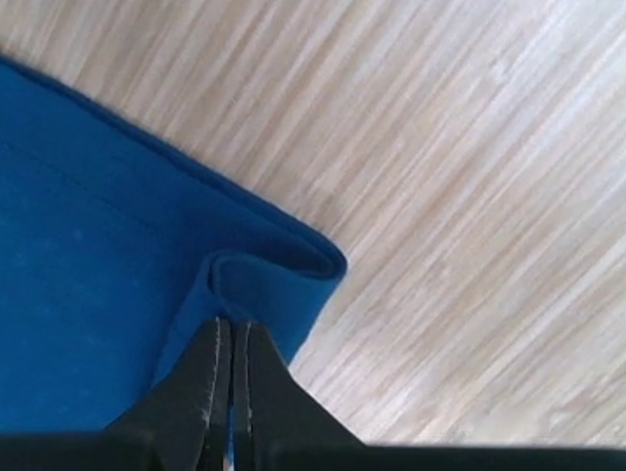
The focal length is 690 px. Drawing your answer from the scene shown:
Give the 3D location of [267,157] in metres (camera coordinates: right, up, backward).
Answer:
(-0.011, 0.019, -0.169)

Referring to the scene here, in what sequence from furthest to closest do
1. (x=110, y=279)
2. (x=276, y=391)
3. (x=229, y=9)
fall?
(x=110, y=279)
(x=229, y=9)
(x=276, y=391)

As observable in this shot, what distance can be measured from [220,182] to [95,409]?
0.09 metres

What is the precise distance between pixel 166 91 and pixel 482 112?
75 millimetres

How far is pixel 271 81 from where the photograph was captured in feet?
0.53

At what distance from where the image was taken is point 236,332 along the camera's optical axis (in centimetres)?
13.3

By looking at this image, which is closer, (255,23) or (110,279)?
(255,23)

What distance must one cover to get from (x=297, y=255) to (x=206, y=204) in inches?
1.05

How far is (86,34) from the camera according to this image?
6.20 inches

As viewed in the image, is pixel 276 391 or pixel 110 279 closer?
pixel 276 391

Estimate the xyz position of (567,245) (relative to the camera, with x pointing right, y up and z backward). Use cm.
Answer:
(6.4, -0.3, -17.8)

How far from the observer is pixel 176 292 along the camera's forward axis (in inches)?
7.33

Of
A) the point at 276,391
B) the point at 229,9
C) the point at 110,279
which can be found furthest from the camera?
the point at 110,279

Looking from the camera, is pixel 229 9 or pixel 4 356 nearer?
pixel 229 9

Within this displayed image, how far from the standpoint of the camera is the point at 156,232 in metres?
0.18

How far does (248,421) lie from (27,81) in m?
0.11

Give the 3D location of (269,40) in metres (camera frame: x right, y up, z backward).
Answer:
(-0.010, 0.045, -0.158)

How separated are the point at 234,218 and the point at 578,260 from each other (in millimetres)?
88

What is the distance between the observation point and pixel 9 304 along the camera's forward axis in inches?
7.49

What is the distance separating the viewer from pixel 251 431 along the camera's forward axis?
3.25 inches

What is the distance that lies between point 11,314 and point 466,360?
0.13m

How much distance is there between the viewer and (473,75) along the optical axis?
16.0 centimetres

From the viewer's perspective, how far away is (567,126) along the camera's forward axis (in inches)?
6.50
